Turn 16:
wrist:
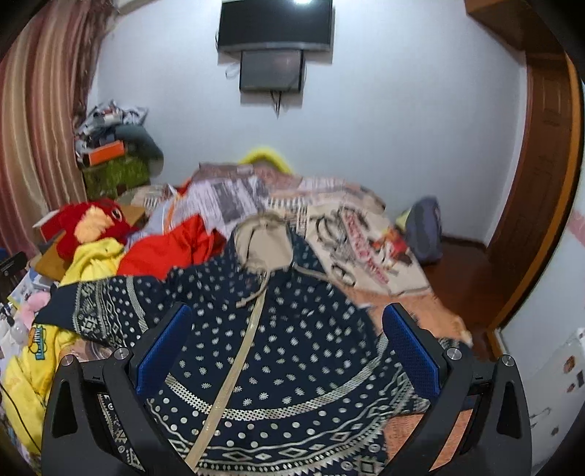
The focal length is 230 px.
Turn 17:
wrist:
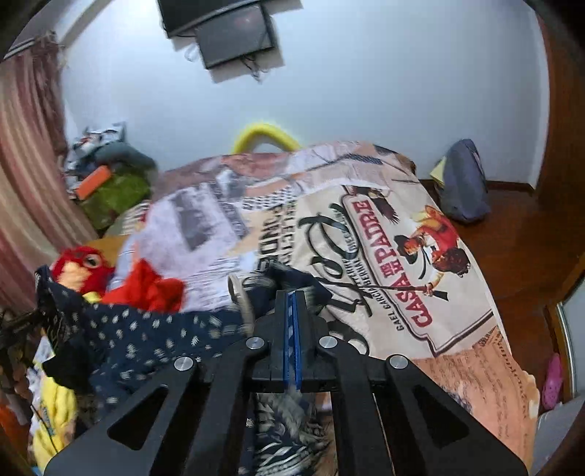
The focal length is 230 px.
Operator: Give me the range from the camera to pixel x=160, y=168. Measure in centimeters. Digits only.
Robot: 146.0
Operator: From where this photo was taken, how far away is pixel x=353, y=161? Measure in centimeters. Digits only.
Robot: 48.1
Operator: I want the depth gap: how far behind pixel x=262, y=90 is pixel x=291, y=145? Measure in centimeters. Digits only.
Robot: 18.3
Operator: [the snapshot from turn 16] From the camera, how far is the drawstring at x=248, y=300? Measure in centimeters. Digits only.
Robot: 36.2
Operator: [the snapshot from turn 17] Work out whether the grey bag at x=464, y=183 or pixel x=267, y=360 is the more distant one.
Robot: grey bag at x=464, y=183
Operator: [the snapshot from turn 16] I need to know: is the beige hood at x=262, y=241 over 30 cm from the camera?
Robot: yes
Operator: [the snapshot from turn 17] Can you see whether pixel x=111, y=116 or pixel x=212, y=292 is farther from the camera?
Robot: pixel x=111, y=116
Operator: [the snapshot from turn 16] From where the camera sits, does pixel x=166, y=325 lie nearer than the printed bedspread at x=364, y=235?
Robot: yes
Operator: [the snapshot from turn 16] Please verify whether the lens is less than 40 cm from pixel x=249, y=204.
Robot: no
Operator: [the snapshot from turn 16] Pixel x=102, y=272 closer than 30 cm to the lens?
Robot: no
